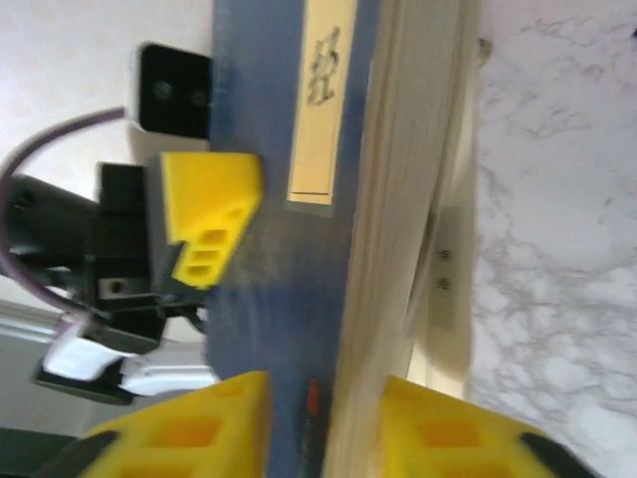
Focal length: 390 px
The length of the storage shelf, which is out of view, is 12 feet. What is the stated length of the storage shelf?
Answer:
The stated length of the storage shelf is 12 feet.
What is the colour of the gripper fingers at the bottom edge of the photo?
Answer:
The gripper fingers at the bottom edge are yellow.
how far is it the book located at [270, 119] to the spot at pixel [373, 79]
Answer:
5.2 cm.
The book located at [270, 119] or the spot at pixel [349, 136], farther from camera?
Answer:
The book located at [270, 119].
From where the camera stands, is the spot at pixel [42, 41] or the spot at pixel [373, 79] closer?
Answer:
The spot at pixel [373, 79].
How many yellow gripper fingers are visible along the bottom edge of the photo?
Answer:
Two fingers.
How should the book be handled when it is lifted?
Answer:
Grip both covers firmly and evenly.
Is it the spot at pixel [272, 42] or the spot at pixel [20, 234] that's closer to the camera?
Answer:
The spot at pixel [272, 42].
